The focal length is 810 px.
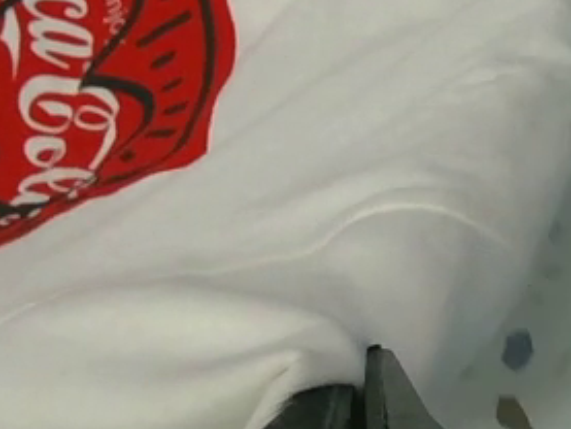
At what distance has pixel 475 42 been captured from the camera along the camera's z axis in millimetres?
300

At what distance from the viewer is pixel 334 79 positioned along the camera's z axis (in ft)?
1.12

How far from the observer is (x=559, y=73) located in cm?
27.2

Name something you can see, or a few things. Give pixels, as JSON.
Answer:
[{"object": "white t-shirt", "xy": [372, 153]}]

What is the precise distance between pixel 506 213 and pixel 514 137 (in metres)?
0.03

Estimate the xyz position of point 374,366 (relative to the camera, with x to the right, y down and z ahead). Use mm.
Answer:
(14, 24, 128)

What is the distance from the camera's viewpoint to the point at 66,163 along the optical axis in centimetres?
43.5

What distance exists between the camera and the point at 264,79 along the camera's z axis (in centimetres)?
37.3

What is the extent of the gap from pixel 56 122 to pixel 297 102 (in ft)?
0.53

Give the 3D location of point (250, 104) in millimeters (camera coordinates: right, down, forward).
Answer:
(-15, -49, 371)

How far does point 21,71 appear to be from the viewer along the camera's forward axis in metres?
0.47

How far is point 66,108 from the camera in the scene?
445 millimetres

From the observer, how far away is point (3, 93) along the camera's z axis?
1.540 ft

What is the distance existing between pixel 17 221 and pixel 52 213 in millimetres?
29
